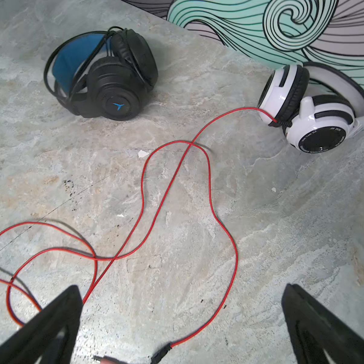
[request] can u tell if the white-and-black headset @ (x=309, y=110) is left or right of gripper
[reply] Right!
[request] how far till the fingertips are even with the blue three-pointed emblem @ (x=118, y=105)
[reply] 30.7cm from the fingertips.
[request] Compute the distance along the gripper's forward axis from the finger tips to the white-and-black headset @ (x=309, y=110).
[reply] About 26.1cm along the axis.
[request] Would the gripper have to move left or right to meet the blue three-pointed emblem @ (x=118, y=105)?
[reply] That's left.
